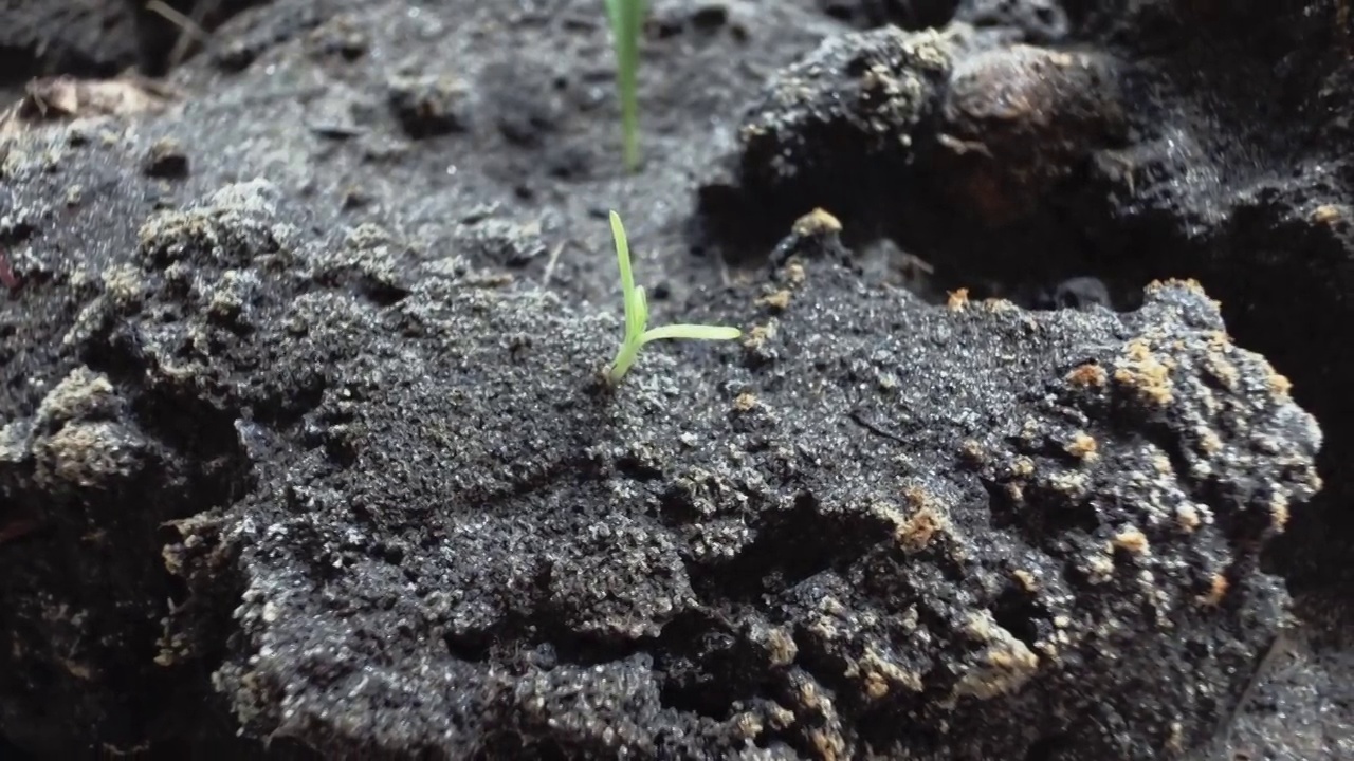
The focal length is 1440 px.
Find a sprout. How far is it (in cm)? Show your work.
Position in the image: (642, 314)
Opposite edges: (610, 212), (661, 337)
Apparent size = sqrt((661 - 610)^2 + (337 - 212)^2) = 135 px
Actual size ≈ 1.6 cm
Distance from the camera = focal length * actual size / apparent size = 1440 * 1.6 / 135 = 17.1 cm
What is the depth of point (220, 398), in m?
0.18
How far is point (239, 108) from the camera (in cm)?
22.5
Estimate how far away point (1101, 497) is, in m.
0.16
